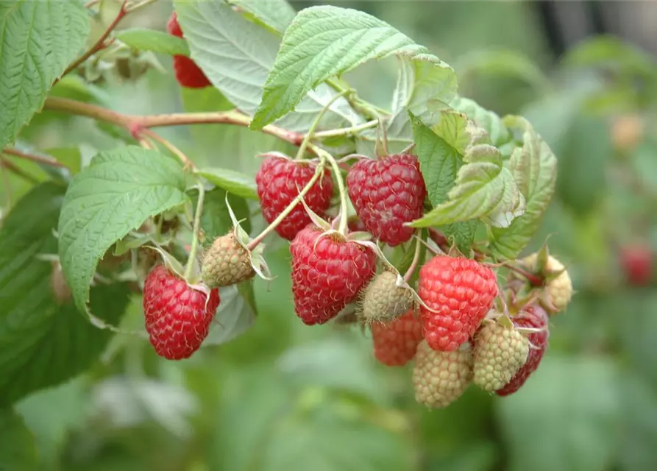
Measured in 3D, the distance from the fruit stem @ (195, 233) to the dark green leaf @ (112, 207) is 2cm.
Going straight from the unripe green raspberry @ (498, 355) to the raspberry @ (327, 274) covers 5cm.
Side to side, the width of the raspberry @ (327, 274) is about 2cm.
